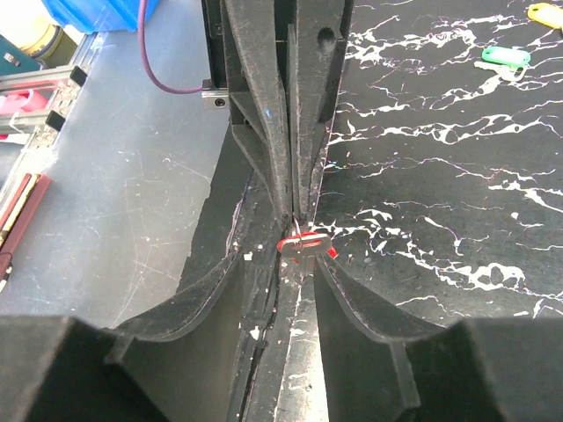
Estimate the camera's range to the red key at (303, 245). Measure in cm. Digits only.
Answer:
15.8
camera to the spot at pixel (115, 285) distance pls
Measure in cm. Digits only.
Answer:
45.9
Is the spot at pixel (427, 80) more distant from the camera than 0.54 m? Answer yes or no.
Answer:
No
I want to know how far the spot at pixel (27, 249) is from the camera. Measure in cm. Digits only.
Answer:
55.2
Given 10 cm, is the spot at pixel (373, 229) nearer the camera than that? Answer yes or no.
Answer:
No
